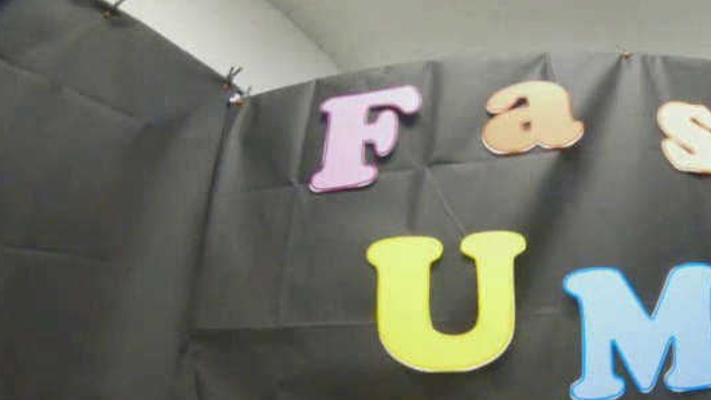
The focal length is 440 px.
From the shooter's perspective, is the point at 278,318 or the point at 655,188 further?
the point at 278,318

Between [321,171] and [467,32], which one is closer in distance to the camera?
[321,171]

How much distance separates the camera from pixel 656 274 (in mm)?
744

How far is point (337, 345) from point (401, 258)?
0.903 feet

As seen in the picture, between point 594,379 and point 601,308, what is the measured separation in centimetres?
17.8

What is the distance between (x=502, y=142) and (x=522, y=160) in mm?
81

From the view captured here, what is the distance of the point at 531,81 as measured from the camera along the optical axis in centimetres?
108.6

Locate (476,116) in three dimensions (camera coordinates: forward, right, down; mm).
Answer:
(1100, 303, -261)

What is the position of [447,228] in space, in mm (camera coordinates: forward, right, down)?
(981, 214, 76)

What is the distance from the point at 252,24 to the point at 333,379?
227.5 cm

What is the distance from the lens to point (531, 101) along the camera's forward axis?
41.53 inches

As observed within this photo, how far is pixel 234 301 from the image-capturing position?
43.60 inches

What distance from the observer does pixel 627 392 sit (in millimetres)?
663

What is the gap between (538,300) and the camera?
0.821 meters

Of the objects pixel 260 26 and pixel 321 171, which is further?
pixel 260 26

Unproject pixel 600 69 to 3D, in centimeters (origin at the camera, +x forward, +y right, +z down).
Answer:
(102.6, 62.8, -46.2)

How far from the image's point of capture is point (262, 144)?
4.333 feet

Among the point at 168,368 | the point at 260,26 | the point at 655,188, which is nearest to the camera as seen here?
the point at 655,188

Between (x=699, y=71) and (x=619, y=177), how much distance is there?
51.8cm

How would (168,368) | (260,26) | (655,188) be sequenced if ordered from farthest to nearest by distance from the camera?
(260,26), (168,368), (655,188)

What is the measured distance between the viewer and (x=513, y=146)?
101.7 cm

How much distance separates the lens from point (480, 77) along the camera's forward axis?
116.2 centimetres

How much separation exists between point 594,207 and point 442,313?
0.448 meters
